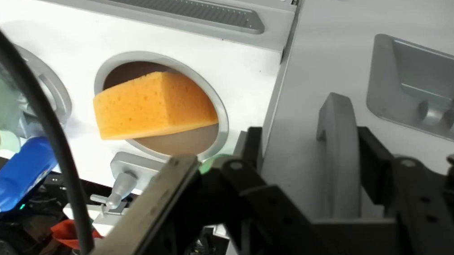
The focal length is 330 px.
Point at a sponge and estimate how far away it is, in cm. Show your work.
Position in the image: (156, 105)
Edge pixels: (95, 116), (206, 94)
Apparent size = √((206 - 95)² + (116 - 94)²) = 113 px
True size ≈ 11.8 cm
Depth = focal length · true size / apparent size = 330 · 11.8 / 113 = 34.5 cm
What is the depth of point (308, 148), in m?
0.191
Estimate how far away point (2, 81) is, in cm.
37.3
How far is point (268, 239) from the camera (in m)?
0.091
